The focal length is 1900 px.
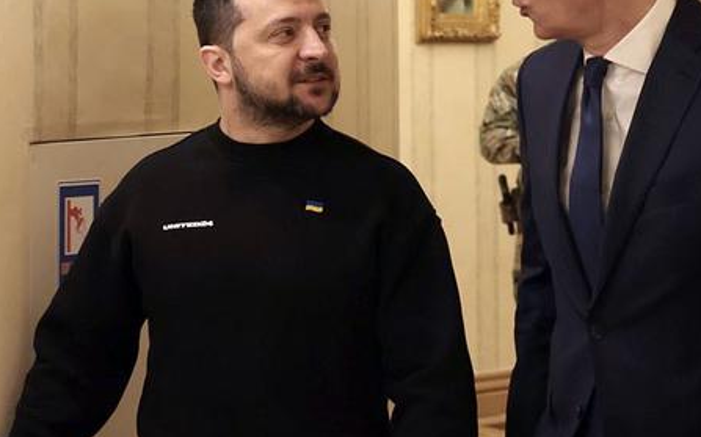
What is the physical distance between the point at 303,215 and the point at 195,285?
20cm

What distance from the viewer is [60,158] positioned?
11.1ft

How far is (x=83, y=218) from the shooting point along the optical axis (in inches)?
138

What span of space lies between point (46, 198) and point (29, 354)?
276 millimetres

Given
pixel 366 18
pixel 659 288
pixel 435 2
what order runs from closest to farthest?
pixel 659 288
pixel 366 18
pixel 435 2

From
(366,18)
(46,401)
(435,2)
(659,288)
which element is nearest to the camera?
(659,288)

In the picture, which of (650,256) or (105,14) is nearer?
(650,256)

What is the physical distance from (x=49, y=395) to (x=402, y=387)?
58 centimetres

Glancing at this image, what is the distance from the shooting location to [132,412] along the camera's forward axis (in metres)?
3.79

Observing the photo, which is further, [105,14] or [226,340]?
[105,14]

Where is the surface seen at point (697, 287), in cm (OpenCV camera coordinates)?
(48, 10, 263)

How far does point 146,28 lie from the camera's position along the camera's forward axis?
3.72 meters

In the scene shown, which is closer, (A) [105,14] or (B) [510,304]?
(A) [105,14]

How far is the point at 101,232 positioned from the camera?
3.14 metres

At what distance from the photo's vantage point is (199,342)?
9.86ft

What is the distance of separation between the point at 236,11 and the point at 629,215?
2.71ft

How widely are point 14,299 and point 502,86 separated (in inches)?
217

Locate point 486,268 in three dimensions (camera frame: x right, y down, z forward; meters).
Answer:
(0.69, 0.26, 9.66)

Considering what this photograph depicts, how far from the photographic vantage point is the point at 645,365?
8.70ft

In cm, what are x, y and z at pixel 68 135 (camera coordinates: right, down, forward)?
(-50, -15, 344)

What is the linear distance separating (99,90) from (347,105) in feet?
3.92

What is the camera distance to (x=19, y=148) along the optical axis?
3242 mm

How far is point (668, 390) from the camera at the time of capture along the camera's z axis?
2643 mm
